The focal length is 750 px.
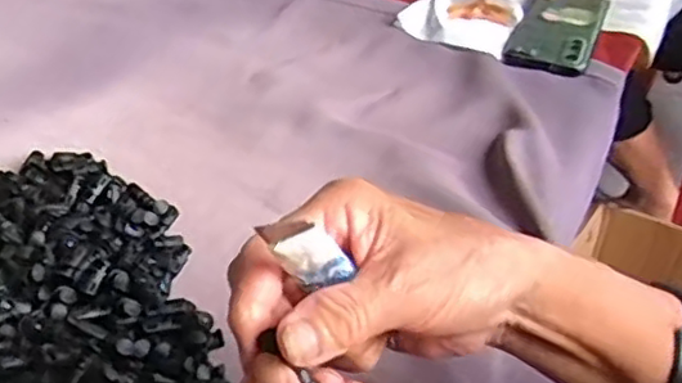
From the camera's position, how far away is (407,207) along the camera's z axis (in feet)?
0.99

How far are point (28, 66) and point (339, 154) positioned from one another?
37.2 centimetres

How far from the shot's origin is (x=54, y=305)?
0.45m

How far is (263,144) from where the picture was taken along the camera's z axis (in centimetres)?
64.8

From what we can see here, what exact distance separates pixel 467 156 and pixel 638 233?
601 mm

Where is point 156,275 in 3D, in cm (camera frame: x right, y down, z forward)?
(-12.6, 5.7, 50.4)

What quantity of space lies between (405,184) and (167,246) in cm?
19.2

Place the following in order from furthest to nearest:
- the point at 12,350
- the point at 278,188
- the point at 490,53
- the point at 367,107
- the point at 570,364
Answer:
1. the point at 490,53
2. the point at 367,107
3. the point at 278,188
4. the point at 12,350
5. the point at 570,364

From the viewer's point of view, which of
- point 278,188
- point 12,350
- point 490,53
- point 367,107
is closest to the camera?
point 12,350

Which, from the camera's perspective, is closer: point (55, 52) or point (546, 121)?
point (546, 121)

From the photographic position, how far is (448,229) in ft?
0.98

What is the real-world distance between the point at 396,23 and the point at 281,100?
0.19 meters

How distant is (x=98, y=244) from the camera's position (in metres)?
0.50

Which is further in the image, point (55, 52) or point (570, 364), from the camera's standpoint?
point (55, 52)

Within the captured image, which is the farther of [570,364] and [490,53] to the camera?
[490,53]

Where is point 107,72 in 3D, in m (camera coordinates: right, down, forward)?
(-0.244, -0.124, 0.759)

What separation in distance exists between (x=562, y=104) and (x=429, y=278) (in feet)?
1.51

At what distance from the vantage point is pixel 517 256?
12.09 inches

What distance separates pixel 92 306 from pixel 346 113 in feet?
0.97

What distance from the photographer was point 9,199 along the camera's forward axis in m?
0.55

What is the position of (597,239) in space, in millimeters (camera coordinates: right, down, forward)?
(374, 70, 1150)

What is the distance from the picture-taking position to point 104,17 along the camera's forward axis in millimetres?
850

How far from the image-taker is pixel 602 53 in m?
0.82
